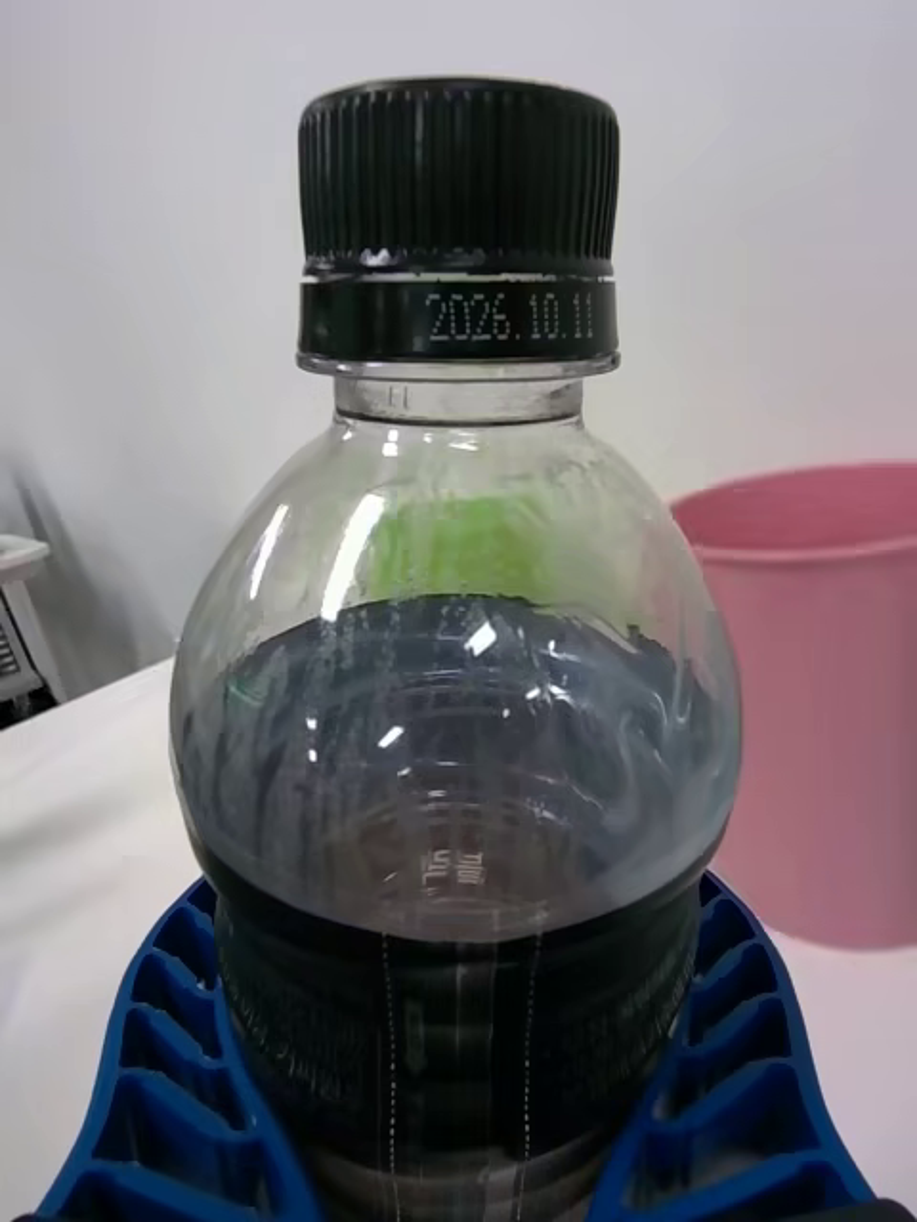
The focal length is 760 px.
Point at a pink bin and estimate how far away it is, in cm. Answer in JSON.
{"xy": [820, 600], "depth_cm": 32.1}
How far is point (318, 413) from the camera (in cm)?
83.2
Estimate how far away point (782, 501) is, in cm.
45.1
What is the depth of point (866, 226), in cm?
39.7
